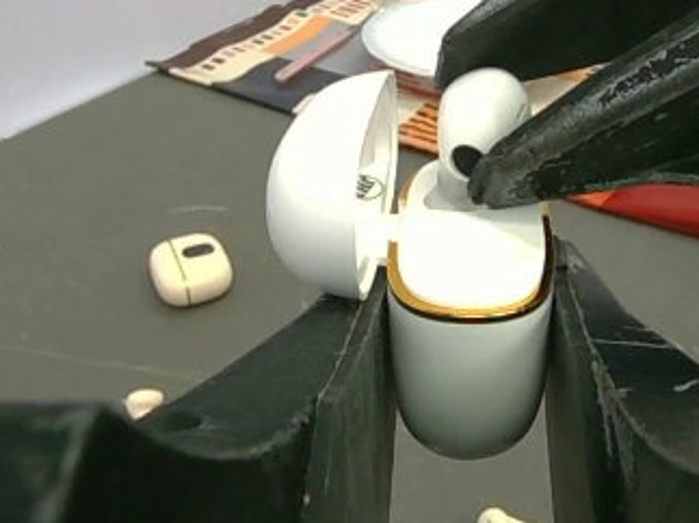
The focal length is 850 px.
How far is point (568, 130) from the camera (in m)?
0.119
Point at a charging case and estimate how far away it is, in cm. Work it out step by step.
Location: (470, 271)
Edges: (312, 99), (539, 402)
Span in pixels = sqrt((539 - 312)^2 + (402 - 99)^2) = 379 px
Actual span ≈ 5.3 cm
Depth = focal length * actual span / span in pixels = 850 * 5.3 / 379 = 11.9 cm
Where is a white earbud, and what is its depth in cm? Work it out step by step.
Location: (485, 104)
Edges: (438, 178), (507, 71)
Span in pixels = sqrt((507 - 438)^2 + (178 - 71)^2) = 127 px
Actual span ≈ 2.0 cm
Depth = focal length * actual span / span in pixels = 850 * 2.0 / 127 = 13.4 cm
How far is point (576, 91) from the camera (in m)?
0.120
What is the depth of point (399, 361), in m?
0.115
